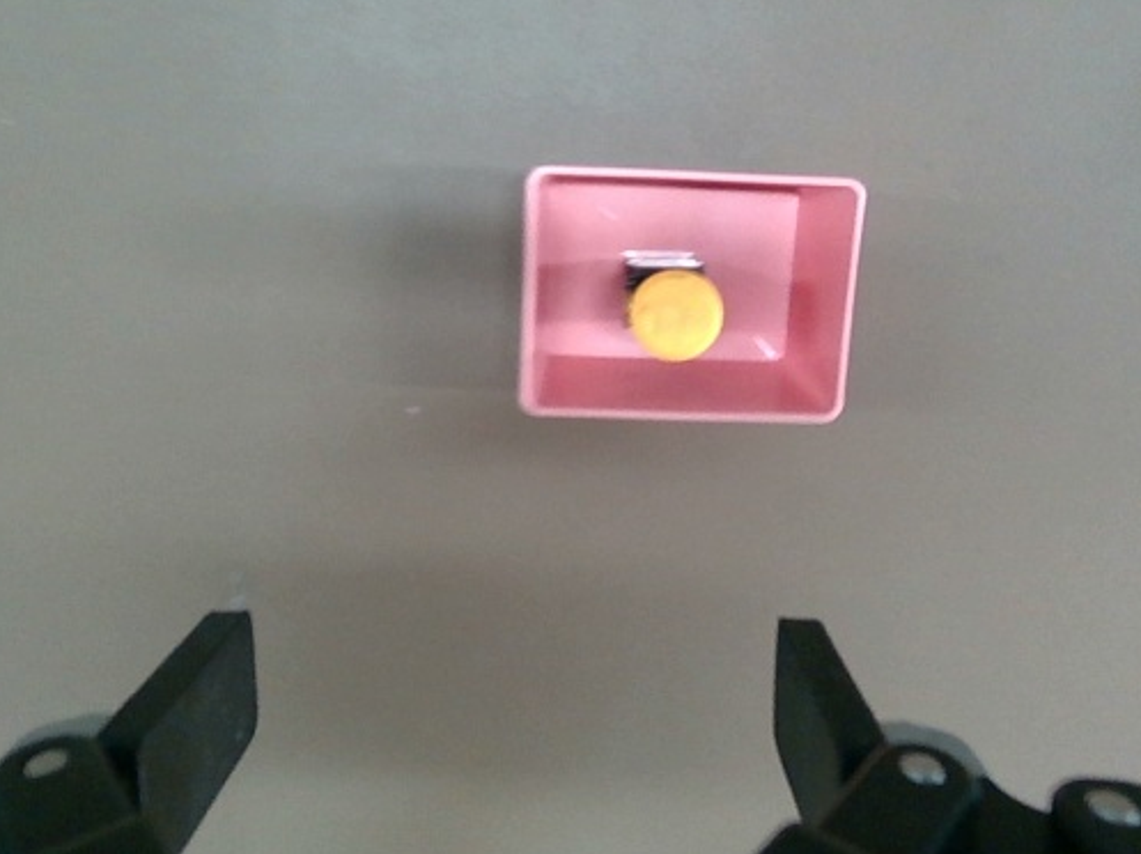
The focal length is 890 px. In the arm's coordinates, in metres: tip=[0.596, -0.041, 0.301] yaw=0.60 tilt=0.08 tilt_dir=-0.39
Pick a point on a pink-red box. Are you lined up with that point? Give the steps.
Pink-red box: at (579, 308)
Going straight down, the gripper lands at: (528, 359)
Error right in the image ≈ 0.026 m
Error up in the image ≈ 0.010 m
Image right, in the arm's axes = (cos(yaw), sin(yaw)) = (cos(0.60), sin(0.60)) = (0.825, 0.565)
Image up, in the arm's axes = (-sin(yaw), cos(yaw)) = (-0.565, 0.825)
Move = error right · image right + error up · image up = 0.026 · (0.825, 0.565) + 0.010 · (-0.565, 0.825) = (0.016, 0.023) m
Target = tip + move = (0.596, -0.041) + (0.016, 0.023) = (0.612, -0.018) m
Distance to move = √(0.016² + 0.023²) = 0.028 m
Lined up (within 0.02 m)? 0.028 ≥ 0.02, so no
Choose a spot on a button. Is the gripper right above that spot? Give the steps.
Button: at (671, 313)
Going straight down, the gripper lands at: (528, 359)
Error right in the image ≈ 0.061 m
Error up in the image ≈ 0.021 m
Image right, in the arm's axes = (cos(yaw), sin(yaw)) = (cos(0.60), sin(0.60)) = (0.825, 0.565)
Image up, in the arm's axes = (-sin(yaw), cos(yaw)) = (-0.565, 0.825)
Move = error right · image right + error up · image up = 0.061 · (0.825, 0.565) + 0.021 · (-0.565, 0.825) = (0.038, 0.052) m
Target = tip + move = (0.596, -0.041) + (0.038, 0.052) = (0.634, 0.011) m
Distance to move = √(0.038² + 0.052²) = 0.064 m
Lined up (within 0.02 m)? 0.064 ≥ 0.02, so no
